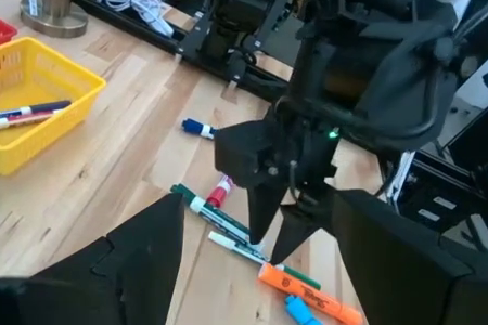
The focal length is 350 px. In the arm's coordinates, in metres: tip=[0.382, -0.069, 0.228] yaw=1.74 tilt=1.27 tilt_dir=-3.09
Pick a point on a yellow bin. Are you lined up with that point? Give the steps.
Yellow bin: at (18, 75)
Spot straight below the gripper: below the picture
Error right in the picture ≈ -0.208 m
Error up in the picture ≈ 0.310 m
Picture right, in the arm's axes = (cos(yaw), sin(yaw)) = (cos(1.74), sin(1.74)) = (-0.168, 0.986)
Picture up, in the arm's axes = (-sin(yaw), cos(yaw)) = (-0.986, -0.168)
Move = error right · picture right + error up · picture up = -0.208 · (-0.168, 0.986) + 0.310 · (-0.986, -0.168) = (-0.271, -0.257) m
Target = tip + move = (0.382, -0.069) + (-0.271, -0.257) = (0.111, -0.326) m
Length of the move = √((-0.271)² + (-0.257)²) = 0.373 m
Lined up (within 0.02 m)? 0.373 ≥ 0.02, so no
